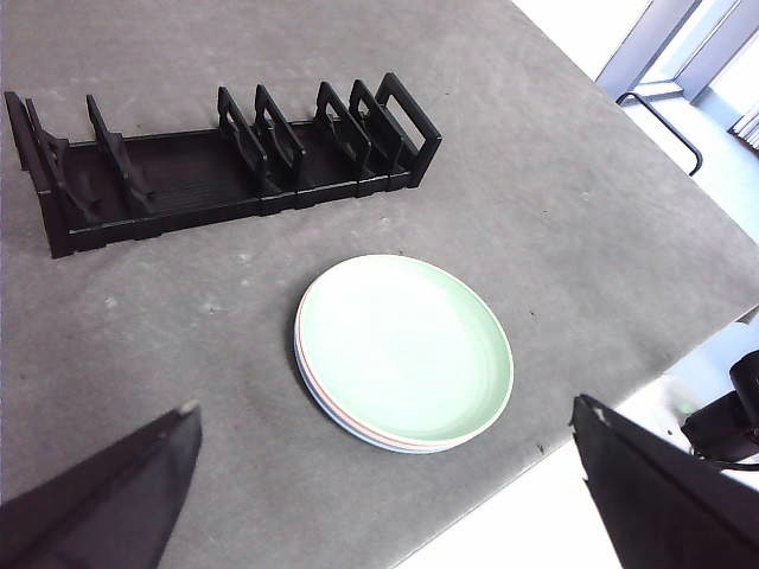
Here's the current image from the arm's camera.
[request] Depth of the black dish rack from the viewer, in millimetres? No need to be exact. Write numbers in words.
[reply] Five hundred seven millimetres
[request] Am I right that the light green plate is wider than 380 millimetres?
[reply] No
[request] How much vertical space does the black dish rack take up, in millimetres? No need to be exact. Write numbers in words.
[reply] Seventy-nine millimetres
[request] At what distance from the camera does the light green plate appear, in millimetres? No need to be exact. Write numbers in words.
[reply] Five hundred twenty-two millimetres
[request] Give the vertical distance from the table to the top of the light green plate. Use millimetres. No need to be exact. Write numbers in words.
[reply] Twenty-two millimetres
